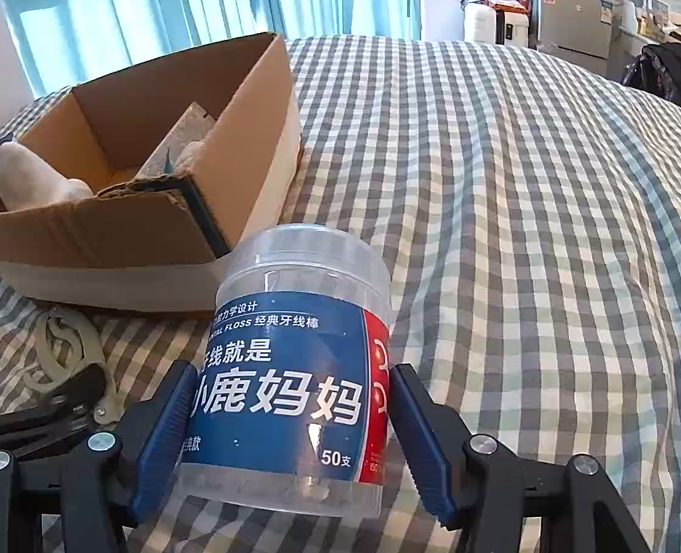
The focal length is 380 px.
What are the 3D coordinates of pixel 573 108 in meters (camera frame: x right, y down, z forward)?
(0.249, -0.171, 0.311)

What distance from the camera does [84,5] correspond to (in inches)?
27.57

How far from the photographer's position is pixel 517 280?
19.5 cm

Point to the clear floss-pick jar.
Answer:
(296, 380)

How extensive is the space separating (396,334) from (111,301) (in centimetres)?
16.9

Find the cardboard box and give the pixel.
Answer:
[90, 233]

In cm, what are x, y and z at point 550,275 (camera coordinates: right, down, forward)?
(12.1, 0.0, 19.3)

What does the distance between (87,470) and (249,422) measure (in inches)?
1.58

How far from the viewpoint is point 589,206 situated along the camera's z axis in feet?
0.734

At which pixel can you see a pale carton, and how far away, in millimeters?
(176, 143), 274 millimeters

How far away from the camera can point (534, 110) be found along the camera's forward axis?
1.011ft

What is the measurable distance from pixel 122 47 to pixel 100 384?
4.015 feet

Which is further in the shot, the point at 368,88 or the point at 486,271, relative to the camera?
the point at 368,88

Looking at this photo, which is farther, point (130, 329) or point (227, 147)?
point (130, 329)

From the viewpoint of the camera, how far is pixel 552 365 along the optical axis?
0.157 meters

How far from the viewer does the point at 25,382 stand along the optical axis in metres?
0.185

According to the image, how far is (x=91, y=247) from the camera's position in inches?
6.23

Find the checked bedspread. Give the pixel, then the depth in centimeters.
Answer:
(538,226), 21.9 centimeters

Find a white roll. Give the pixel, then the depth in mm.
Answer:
(24,178), 182 mm

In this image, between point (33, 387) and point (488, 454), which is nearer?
point (488, 454)

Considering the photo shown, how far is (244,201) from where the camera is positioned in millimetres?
176

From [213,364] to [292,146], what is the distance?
0.200 meters
